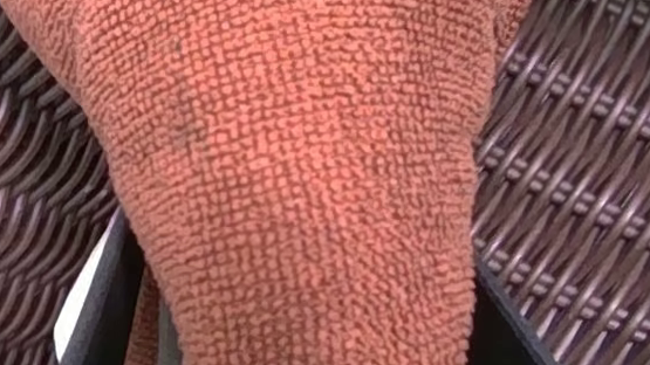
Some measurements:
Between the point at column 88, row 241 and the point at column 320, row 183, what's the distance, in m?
0.137
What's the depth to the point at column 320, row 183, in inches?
2.9
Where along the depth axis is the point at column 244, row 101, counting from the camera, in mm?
74
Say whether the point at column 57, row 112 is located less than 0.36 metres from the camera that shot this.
yep
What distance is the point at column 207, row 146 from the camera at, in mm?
74
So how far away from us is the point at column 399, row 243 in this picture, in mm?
75
